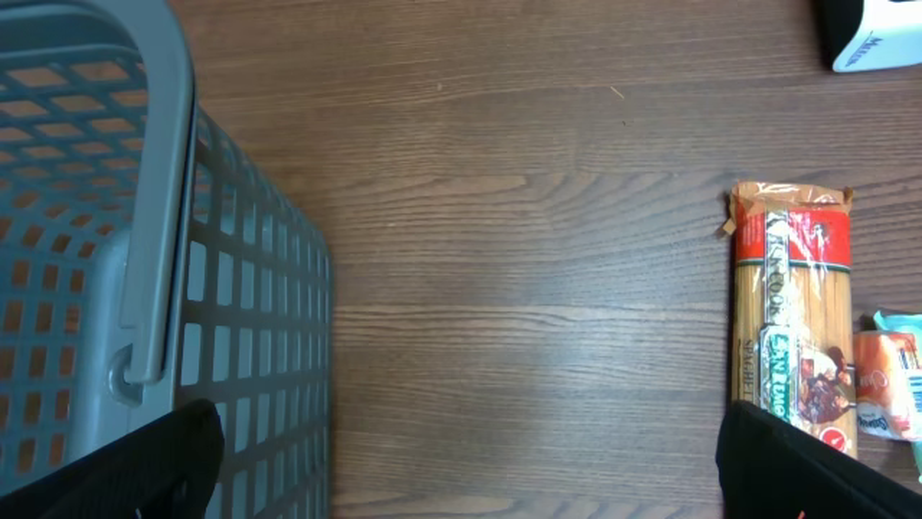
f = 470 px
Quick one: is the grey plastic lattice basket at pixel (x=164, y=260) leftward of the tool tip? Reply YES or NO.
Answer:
YES
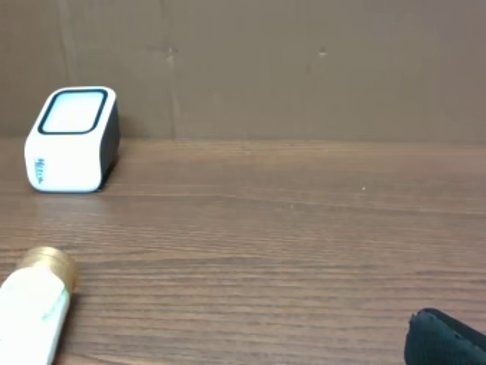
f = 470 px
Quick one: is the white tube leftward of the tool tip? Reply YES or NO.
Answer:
YES
